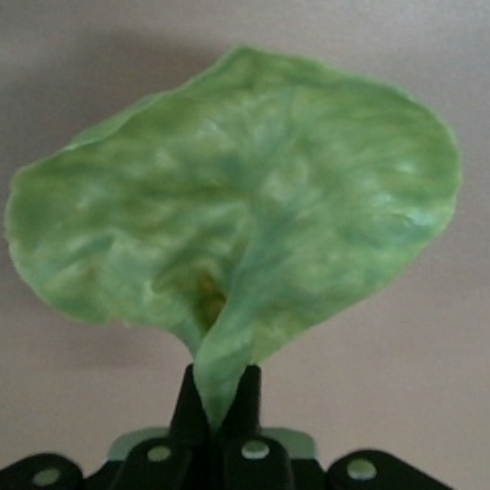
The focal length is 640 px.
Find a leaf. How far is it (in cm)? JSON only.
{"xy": [255, 197], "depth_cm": 14.8}
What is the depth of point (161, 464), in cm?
11.3
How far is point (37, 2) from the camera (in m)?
0.196
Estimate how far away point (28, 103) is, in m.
0.206
